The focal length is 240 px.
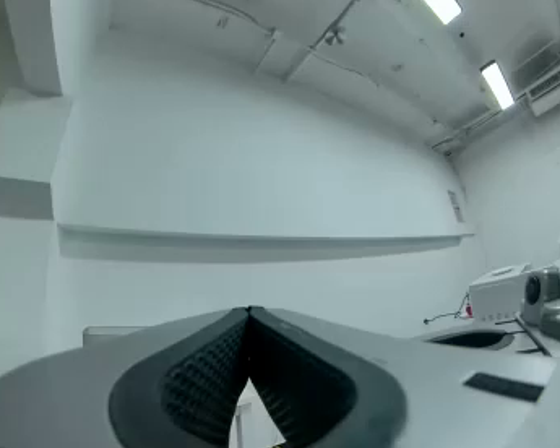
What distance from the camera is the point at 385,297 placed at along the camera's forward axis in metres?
2.231

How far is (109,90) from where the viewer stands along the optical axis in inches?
45.34

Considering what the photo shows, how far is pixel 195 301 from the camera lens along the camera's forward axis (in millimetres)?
1323

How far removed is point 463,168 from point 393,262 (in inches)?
121.86

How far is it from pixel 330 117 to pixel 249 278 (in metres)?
1.759

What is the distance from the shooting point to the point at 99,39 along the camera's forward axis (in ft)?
3.793

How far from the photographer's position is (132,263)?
1.173 metres

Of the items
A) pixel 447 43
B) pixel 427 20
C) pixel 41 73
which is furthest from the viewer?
pixel 447 43

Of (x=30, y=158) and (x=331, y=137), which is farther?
(x=331, y=137)

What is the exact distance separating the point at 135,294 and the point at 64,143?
849mm

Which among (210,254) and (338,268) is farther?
(338,268)

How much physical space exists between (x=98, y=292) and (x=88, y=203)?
464 mm

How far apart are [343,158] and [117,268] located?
199.7 cm

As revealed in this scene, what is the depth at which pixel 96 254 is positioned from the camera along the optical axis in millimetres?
1075

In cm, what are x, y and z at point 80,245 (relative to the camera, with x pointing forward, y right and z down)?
(103.4, -102.6, 14.4)

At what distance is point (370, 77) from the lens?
2282 millimetres

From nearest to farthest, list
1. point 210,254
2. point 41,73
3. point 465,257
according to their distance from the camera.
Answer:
point 41,73, point 210,254, point 465,257

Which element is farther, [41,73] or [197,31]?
[197,31]

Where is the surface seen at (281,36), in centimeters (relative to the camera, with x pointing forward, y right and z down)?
(160.5, 5.6, -146.0)

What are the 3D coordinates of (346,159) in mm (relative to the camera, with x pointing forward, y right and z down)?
(2244, 633, -589)

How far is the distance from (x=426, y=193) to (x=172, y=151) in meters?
3.102

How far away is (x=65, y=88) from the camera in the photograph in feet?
2.774

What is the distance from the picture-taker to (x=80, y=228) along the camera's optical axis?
0.980 meters
